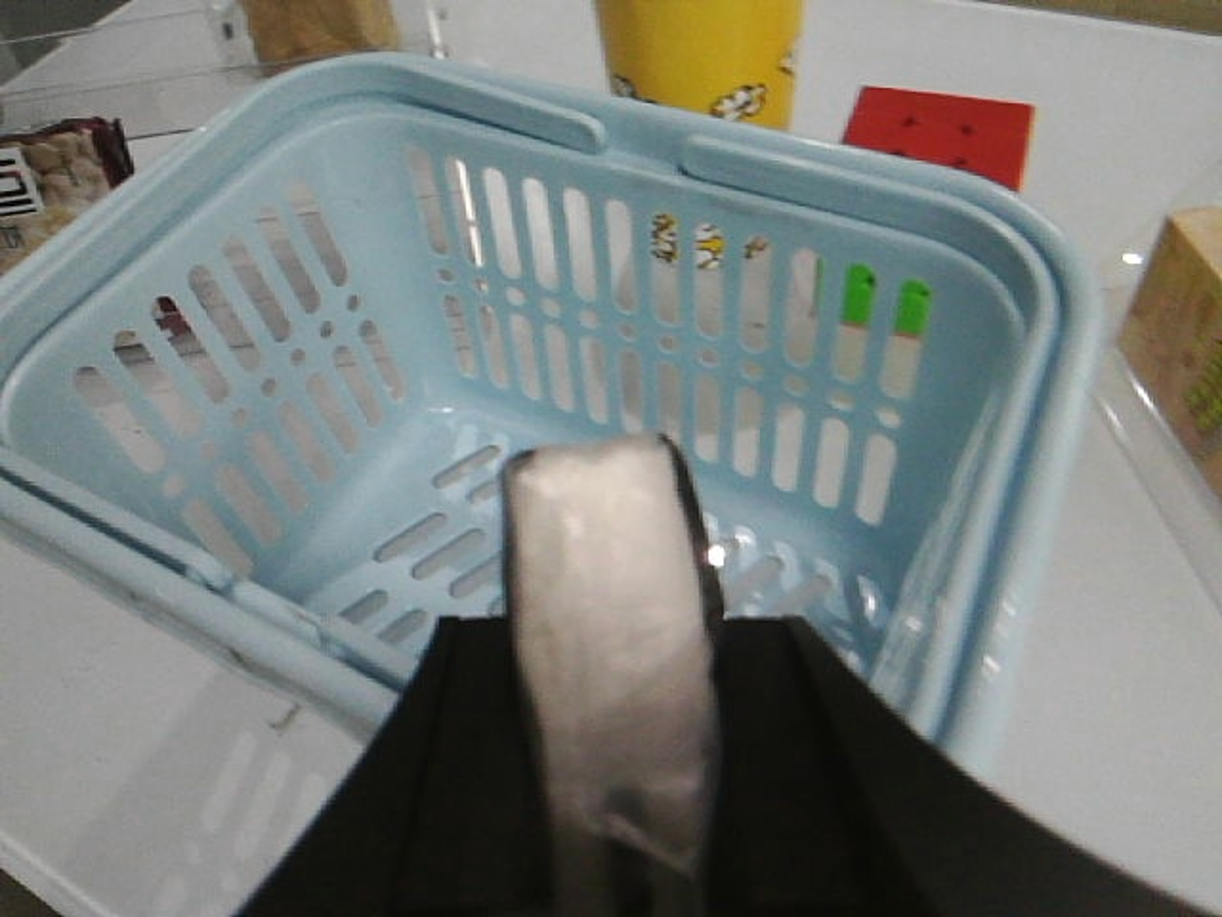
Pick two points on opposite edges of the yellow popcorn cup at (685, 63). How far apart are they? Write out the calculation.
Actual size ≈ 9.2 cm
Edge pixels: (608, 63), (793, 63)
Size in pixels = 793 - 608 = 185 px
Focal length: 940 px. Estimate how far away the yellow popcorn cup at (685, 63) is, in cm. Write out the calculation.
Depth = focal length × actual size / size in pixels = 940 × 9.2 / 185 = 46.7 cm
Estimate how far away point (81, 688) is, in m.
0.42
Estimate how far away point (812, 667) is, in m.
0.10
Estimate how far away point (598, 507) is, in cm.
10.4
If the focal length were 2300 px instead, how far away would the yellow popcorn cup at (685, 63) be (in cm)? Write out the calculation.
Depth = focal length × actual size / size in pixels = 2300 × 9.2 / 185 = 114.4 cm
